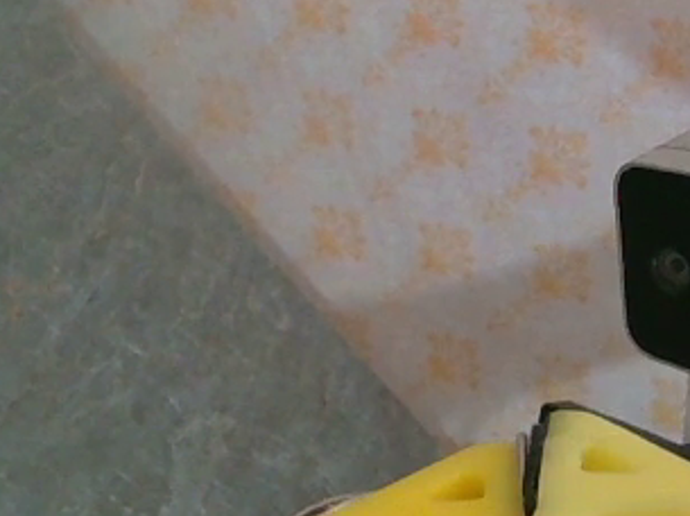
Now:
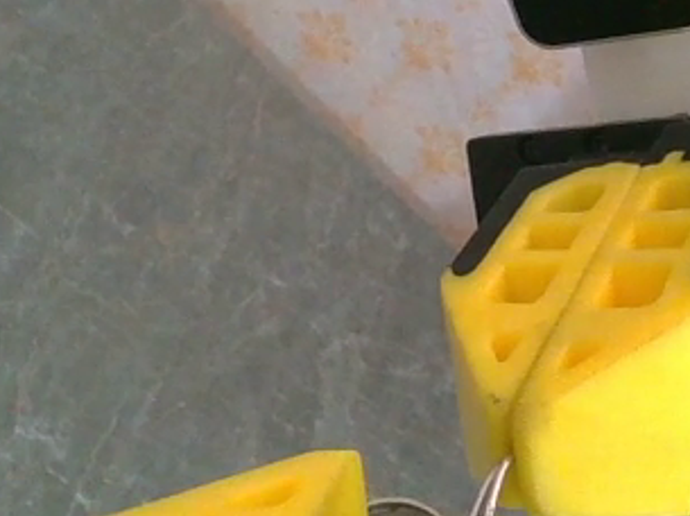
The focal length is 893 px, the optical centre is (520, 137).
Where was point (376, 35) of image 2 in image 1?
[277, 105]
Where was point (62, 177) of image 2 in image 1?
out of view
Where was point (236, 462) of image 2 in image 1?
out of view
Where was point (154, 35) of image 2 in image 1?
[37, 83]
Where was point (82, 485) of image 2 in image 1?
out of view
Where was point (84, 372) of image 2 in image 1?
out of view
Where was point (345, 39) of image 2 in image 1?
[244, 108]
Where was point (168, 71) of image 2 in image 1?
[46, 120]
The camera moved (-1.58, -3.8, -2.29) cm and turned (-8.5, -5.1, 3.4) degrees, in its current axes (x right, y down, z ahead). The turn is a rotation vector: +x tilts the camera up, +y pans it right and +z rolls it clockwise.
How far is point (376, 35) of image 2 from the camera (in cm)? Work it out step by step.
Match in image 1: (277, 105)
Lens distortion: small
Corrected for the turn = (277, 105) rotated by (8.5, 5.1, -3.4) degrees = (352, -15)
Parallax in y = -15 - 35 = -50 px
Pixels from centre = -15 - 137 = -152 px
Depth = (focal length * move down - pixels from centre * move ahead) / parallax = (893 * (-3.8) - (-152) * (-2.29)) / (-50) = (-3393.4 - 348.08) / (-50) = -3741.48 / (-50) = 74.8 cm
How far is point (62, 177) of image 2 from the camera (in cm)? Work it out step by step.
Match in image 1: out of view, so can't triangulate
Depth: about 53.6 cm
